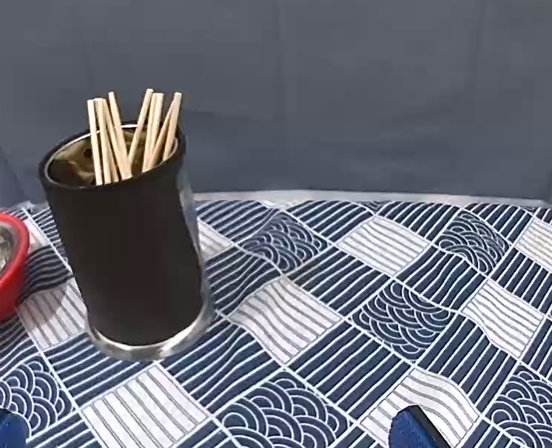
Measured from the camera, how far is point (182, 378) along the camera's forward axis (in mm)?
332

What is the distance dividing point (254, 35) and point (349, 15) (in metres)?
0.10

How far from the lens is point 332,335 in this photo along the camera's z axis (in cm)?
37.1

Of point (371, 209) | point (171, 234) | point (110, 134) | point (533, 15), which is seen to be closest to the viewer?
point (171, 234)

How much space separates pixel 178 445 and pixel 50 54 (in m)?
0.41

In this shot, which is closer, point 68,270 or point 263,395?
point 263,395

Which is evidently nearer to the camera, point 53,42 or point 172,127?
point 172,127

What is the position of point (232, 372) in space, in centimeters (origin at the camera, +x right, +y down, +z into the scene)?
(-3.2, 11.4, 33.7)

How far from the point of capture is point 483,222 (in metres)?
0.48

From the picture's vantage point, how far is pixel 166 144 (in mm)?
318

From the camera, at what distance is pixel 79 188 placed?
266 mm

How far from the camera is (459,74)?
43.6cm

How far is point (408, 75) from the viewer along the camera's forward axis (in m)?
0.44

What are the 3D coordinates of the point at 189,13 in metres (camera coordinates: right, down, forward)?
(-0.076, -0.208, 0.408)

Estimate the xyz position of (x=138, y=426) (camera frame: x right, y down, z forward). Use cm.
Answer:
(-9.8, 14.7, 29.6)

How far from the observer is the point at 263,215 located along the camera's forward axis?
51.0 centimetres

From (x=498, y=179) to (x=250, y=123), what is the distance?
0.991ft

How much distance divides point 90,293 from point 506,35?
0.47m

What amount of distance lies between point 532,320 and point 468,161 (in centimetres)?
19.8

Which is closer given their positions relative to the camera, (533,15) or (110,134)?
(110,134)

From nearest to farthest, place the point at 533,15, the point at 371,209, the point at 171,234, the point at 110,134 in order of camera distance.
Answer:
the point at 171,234, the point at 110,134, the point at 533,15, the point at 371,209

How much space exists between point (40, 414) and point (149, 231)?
0.17m

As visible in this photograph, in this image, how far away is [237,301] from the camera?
0.40 metres
